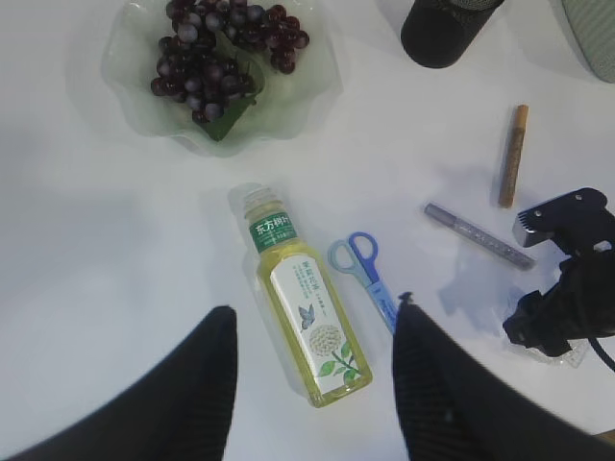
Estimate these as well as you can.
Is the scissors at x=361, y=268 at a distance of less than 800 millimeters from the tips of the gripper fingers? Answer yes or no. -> yes
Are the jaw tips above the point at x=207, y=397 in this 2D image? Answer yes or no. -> yes
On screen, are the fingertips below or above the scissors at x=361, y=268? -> below
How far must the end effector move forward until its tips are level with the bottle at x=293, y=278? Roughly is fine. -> 271 millimeters
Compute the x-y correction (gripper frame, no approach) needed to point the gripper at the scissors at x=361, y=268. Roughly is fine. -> right 51 millimeters, down 154 millimeters
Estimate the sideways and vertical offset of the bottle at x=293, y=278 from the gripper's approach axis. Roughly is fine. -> left 17 millimeters, down 131 millimeters
